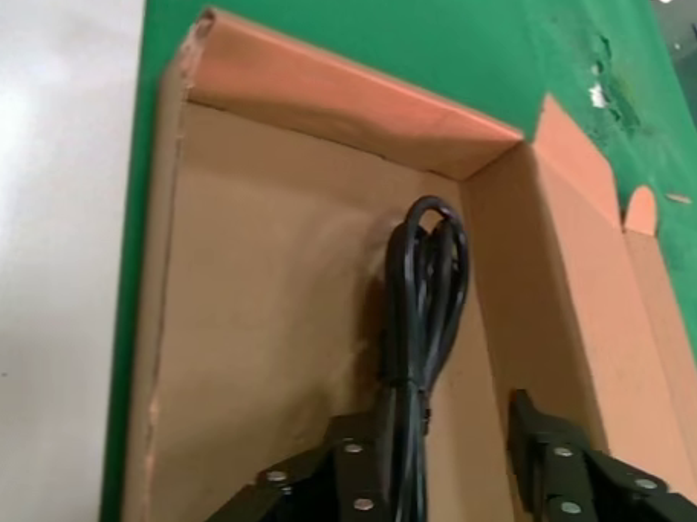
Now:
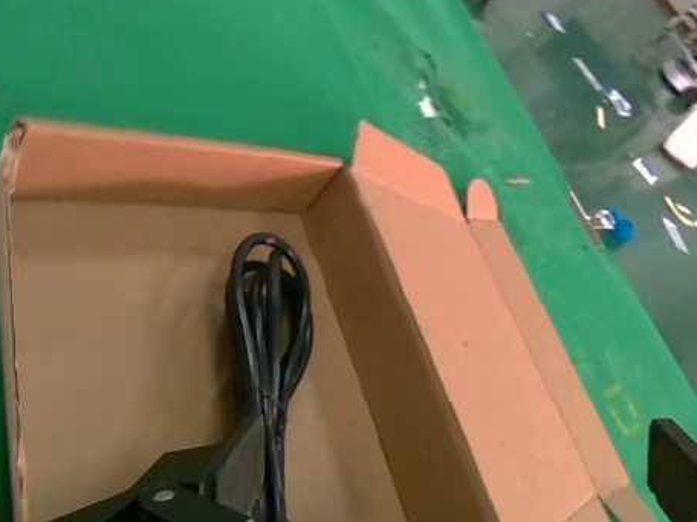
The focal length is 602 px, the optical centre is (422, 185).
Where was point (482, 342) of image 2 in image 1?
[633, 375]
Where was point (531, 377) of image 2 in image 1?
[670, 426]
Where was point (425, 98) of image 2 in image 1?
[596, 85]
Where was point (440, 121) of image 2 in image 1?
[610, 113]
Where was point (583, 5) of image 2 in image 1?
out of view
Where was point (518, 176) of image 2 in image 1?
[679, 192]
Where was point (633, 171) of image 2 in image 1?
out of view
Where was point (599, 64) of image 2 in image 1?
out of view
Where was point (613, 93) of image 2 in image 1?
out of view
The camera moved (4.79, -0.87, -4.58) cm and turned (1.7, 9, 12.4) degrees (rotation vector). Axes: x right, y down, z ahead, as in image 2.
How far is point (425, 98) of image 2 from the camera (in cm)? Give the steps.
Same point in image 1: (596, 85)
Lens distortion: small
With the camera's turn undone = (596, 85) rotated by (-1.7, -9, -12.4) degrees = (475, 82)
Parallax in x = 475 − 425 = 50 px
Pixels from centre = 475 − 422 = 53 px
Depth = (focal length × move right − pixels from centre × move ahead) ÷ parallax = (602 × 4.79 − 53 × (-4.58)) ÷ 50 = (2883.58 − (-242.74)) ÷ 50 = 3126.32 ÷ 50 = 62.5 cm
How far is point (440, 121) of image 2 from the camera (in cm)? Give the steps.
Same point in image 1: (610, 113)
Lens distortion: small
With the camera's turn undone = (610, 113) rotated by (-1.7, -9, -12.4) degrees = (494, 106)
Parallax in x = 494 − 440 = 54 px
Pixels from centre = 494 − 422 = 72 px
Depth = (focal length × move right − pixels from centre × move ahead) ÷ parallax = (602 × 4.79 − 72 × (-4.58)) ÷ 54 = (2883.58 − (-329.76)) ÷ 54 = 3213.34 ÷ 54 = 59.5 cm
